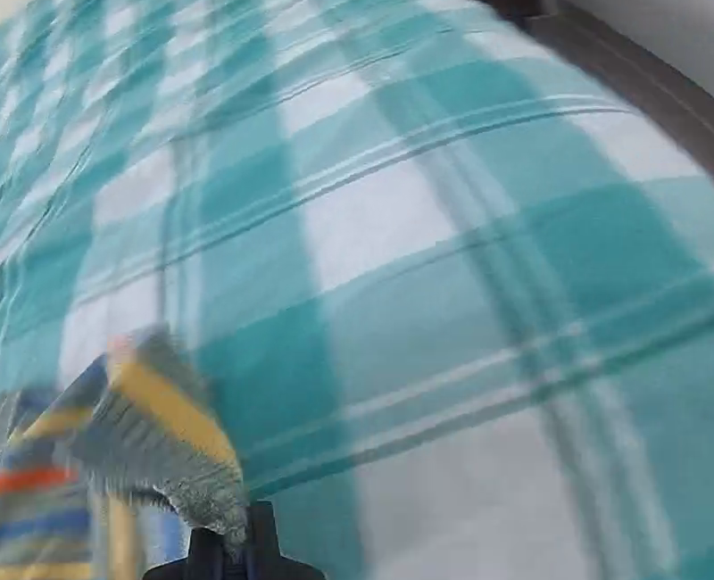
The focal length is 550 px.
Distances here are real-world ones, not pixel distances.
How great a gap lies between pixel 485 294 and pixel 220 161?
252 millimetres

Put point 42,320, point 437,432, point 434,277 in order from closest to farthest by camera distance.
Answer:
point 437,432 → point 434,277 → point 42,320

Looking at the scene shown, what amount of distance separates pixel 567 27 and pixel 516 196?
1605 millimetres

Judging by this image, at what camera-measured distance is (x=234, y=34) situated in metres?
0.740

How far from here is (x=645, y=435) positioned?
0.557ft

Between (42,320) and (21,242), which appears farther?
(21,242)

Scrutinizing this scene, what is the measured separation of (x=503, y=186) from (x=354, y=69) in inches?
8.77

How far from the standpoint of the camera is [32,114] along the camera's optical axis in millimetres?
946

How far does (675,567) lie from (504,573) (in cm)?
5.9

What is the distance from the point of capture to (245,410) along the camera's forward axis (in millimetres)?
235

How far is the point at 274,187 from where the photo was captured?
34.5 centimetres

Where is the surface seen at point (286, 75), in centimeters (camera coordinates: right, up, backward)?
(-5.8, 20.4, -48.9)

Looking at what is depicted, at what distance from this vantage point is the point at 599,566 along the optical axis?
0.147 m

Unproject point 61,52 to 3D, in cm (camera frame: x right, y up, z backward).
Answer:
(-63.7, 58.2, -105.2)

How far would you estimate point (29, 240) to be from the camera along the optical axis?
0.422 m

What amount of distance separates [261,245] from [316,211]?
37 mm

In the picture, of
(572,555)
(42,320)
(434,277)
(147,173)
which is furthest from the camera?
(147,173)

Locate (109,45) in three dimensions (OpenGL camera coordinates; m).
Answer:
(-0.479, 0.535, -0.985)

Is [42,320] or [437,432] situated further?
[42,320]

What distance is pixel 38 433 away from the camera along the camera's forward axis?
25.1 cm

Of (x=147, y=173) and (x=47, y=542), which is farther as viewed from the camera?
(x=147, y=173)

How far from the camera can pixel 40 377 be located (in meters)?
0.298

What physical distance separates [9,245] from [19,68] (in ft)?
3.107
